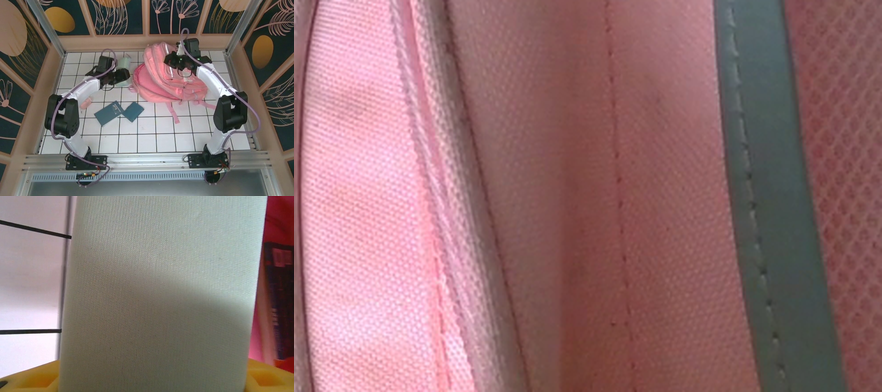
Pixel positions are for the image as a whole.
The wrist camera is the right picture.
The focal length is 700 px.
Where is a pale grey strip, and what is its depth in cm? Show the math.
Location: (756, 172)
Edges: (738, 251), (818, 240)
Span in pixels = sqrt((818 - 738)^2 + (251 - 240)^2) = 81 px
Real span: about 1.0 cm
Depth = focal length * real span / span in pixels = 700 * 1.0 / 81 = 8.6 cm
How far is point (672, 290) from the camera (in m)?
0.10
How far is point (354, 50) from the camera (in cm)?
12.1
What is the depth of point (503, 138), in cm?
9.4
